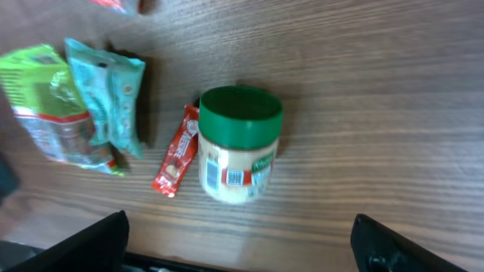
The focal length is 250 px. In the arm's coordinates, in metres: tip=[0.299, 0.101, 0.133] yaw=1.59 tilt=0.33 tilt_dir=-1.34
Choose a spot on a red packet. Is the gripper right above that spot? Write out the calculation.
Red packet: pixel (184, 146)
Going straight down, the gripper lands at: (293, 102)
Gap right in the picture: about -0.109 m
Gap up in the picture: about -0.061 m
Picture right, in the arm's axes = (cos(yaw), sin(yaw)) = (cos(1.59), sin(1.59)) = (-0.019, 1.000)
Picture up, in the arm's axes = (-sin(yaw), cos(yaw)) = (-1.000, -0.019)
Move = gap right * picture right + gap up * picture up = -0.109 * (-0.019, 1.000) + (-0.061) * (-1.000, -0.019) = (0.063, -0.108) m
Goal = tip + move = (0.299, 0.101) + (0.063, -0.108) = (0.362, -0.007) m
Distance to move = sqrt(0.063^2 + (-0.108)^2) = 0.125 m
Lined up (within 0.02 m)? 0.125 >= 0.02, so no
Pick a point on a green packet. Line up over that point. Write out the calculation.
Green packet: pixel (53, 115)
Going straight down, the gripper lands at: (293, 102)
Gap right in the picture: about -0.274 m
Gap up in the picture: about -0.043 m
Picture right, in the arm's axes = (cos(yaw), sin(yaw)) = (cos(1.59), sin(1.59)) = (-0.019, 1.000)
Picture up, in the arm's axes = (-sin(yaw), cos(yaw)) = (-1.000, -0.019)
Move = gap right * picture right + gap up * picture up = -0.274 * (-0.019, 1.000) + (-0.043) * (-1.000, -0.019) = (0.048, -0.273) m
Goal = tip + move = (0.299, 0.101) + (0.048, -0.273) = (0.347, -0.172) m
Distance to move = sqrt(0.048^2 + (-0.273)^2) = 0.277 m
Lined up before the move (within 0.02 m)? 0.277 >= 0.02, so no
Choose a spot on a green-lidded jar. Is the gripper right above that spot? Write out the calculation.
Green-lidded jar: pixel (240, 109)
Going straight down, the gripper lands at: (293, 102)
Gap right in the picture: about -0.031 m
Gap up in the picture: about 0.008 m, after correcting for the viewing angle (in raw pixels, the point is below the landing spot)
Picture right, in the arm's axes = (cos(yaw), sin(yaw)) = (cos(1.59), sin(1.59)) = (-0.019, 1.000)
Picture up, in the arm's axes = (-sin(yaw), cos(yaw)) = (-1.000, -0.019)
Move = gap right * picture right + gap up * picture up = -0.031 * (-0.019, 1.000) + 0.008 * (-1.000, -0.019) = (-0.007, -0.031) m
Goal = tip + move = (0.299, 0.101) + (-0.007, -0.031) = (0.292, 0.070) m
Distance to move = sqrt((-0.007)^2 + (-0.031)^2) = 0.032 m
Lined up (within 0.02 m)? 0.032 >= 0.02, so no
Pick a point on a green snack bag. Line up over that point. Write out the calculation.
Green snack bag: pixel (107, 72)
Going straight down, the gripper lands at: (293, 102)
Gap right in the picture: about -0.170 m
Gap up in the picture: about 0.018 m
Picture right, in the arm's axes = (cos(yaw), sin(yaw)) = (cos(1.59), sin(1.59)) = (-0.019, 1.000)
Picture up, in the arm's axes = (-sin(yaw), cos(yaw)) = (-1.000, -0.019)
Move = gap right * picture right + gap up * picture up = -0.170 * (-0.019, 1.000) + 0.018 * (-1.000, -0.019) = (-0.015, -0.170) m
Goal = tip + move = (0.299, 0.101) + (-0.015, -0.170) = (0.284, -0.069) m
Distance to move = sqrt((-0.015)^2 + (-0.170)^2) = 0.171 m
Lined up before the move (within 0.02 m)? 0.171 >= 0.02, so no
